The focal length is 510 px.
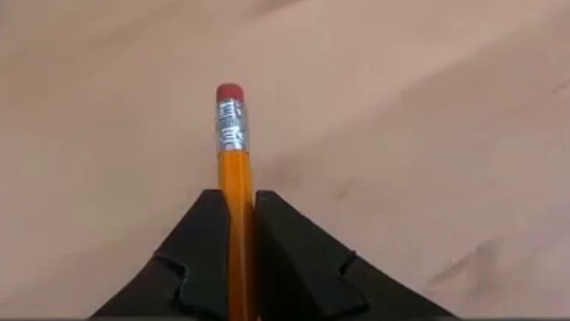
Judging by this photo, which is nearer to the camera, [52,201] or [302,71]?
[52,201]

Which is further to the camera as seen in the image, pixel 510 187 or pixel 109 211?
pixel 510 187

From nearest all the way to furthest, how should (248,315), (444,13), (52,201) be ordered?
1. (248,315)
2. (52,201)
3. (444,13)

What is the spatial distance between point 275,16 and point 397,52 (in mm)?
39

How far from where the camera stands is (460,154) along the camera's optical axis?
0.15 m

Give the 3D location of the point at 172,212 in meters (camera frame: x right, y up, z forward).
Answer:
(-0.028, -0.013, 0.128)

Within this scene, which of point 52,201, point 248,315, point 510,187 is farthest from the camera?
point 510,187

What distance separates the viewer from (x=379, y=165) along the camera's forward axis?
0.14 meters

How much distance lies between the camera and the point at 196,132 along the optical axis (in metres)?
0.14

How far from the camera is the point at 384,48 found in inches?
6.45

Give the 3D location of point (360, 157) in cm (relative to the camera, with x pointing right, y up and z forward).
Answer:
(2.0, 0.1, 14.3)

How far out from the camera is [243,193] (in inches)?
4.25

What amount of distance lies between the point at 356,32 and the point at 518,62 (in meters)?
0.05

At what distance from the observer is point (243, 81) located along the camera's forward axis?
150 millimetres

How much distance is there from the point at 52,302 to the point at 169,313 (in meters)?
0.07

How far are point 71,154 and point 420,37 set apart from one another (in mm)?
112

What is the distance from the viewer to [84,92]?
14.0 centimetres

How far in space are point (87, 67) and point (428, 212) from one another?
0.10 metres

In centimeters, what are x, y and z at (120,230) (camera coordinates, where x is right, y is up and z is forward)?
(-4.1, -1.7, 12.3)

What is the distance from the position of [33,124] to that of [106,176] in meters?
0.03

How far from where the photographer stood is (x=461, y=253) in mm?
134

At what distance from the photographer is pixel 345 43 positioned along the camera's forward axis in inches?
6.40

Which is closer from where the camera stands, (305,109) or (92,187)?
(92,187)
